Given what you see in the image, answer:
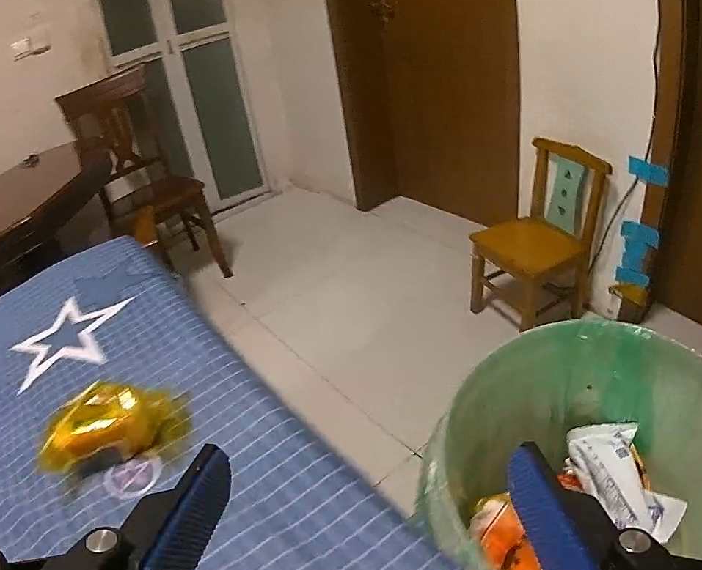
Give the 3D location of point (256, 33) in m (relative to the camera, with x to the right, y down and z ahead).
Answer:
(-0.500, -1.327, 2.066)

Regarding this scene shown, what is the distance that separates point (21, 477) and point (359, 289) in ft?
4.608

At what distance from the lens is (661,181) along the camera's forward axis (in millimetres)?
946

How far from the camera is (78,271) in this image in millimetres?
494

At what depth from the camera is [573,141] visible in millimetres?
1132

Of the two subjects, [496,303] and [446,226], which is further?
[446,226]

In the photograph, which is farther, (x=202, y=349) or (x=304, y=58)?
(x=304, y=58)

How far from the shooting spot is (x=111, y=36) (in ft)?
5.547

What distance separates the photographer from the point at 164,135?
2092 mm

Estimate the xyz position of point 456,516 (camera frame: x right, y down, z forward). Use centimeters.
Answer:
(5.4, 11.8, 20.5)

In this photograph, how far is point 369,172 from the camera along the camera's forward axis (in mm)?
2081

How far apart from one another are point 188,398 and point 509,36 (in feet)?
4.292

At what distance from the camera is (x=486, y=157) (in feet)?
5.432

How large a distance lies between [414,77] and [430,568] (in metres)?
1.887

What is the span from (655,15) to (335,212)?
66.12 inches

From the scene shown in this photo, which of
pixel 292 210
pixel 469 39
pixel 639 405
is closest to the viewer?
pixel 639 405

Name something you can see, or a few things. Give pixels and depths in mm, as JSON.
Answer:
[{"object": "yellow wrapper", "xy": [106, 417], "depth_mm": 252}, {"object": "counter", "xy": [297, 564], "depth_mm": 196}]

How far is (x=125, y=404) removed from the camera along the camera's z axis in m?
0.258
